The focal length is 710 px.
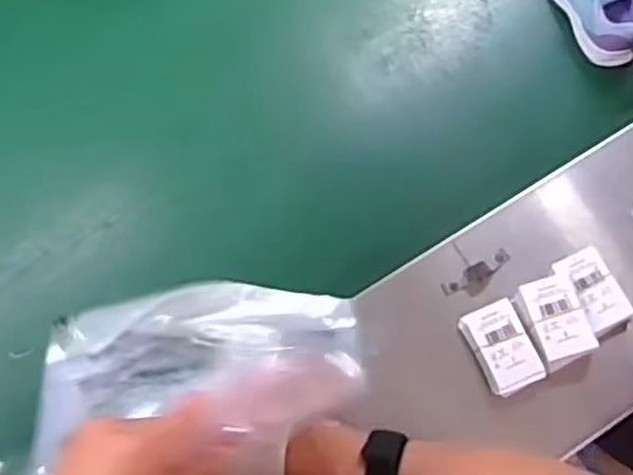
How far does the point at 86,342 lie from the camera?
0.586 meters

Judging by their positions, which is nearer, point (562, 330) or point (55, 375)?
point (55, 375)

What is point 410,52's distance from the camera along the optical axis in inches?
33.56

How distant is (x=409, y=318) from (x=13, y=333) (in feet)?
1.395

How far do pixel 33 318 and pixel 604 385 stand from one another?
24.53 inches

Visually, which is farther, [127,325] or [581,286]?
[581,286]

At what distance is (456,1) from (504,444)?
1.697 feet

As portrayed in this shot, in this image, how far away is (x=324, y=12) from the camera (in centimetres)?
89.1

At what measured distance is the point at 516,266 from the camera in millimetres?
751

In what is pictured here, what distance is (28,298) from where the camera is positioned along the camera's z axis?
776 millimetres

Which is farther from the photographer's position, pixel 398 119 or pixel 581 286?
pixel 398 119

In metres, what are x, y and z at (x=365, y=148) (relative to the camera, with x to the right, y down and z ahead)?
(0.058, -0.105, 0.837)

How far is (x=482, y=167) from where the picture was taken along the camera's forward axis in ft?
2.622

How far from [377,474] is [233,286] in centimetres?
25.4

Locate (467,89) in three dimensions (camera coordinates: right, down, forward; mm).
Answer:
(176, -174, 832)

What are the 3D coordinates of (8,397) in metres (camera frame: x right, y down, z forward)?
(-0.330, 0.171, 0.766)

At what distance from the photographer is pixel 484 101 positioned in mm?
831

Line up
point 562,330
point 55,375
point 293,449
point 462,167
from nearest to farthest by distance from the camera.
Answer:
point 293,449
point 55,375
point 562,330
point 462,167

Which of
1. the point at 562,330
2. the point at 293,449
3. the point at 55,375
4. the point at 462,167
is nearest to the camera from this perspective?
the point at 293,449

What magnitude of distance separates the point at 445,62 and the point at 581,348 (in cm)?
36.0

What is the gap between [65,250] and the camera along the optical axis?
0.789 meters

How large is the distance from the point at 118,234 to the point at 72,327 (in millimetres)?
221

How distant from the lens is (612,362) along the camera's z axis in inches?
30.89
